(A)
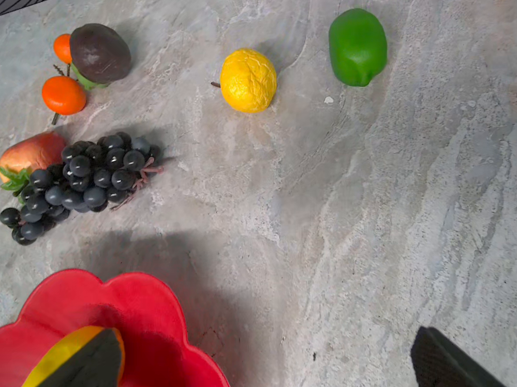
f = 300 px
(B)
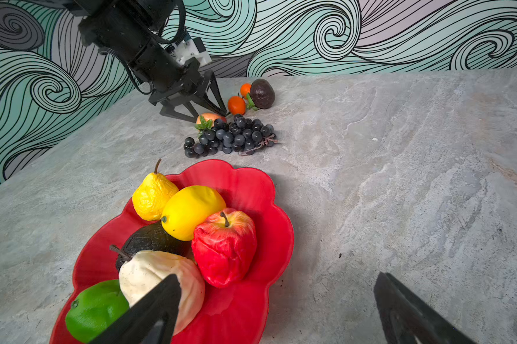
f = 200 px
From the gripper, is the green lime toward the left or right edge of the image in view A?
Right

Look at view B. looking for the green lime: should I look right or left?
Left

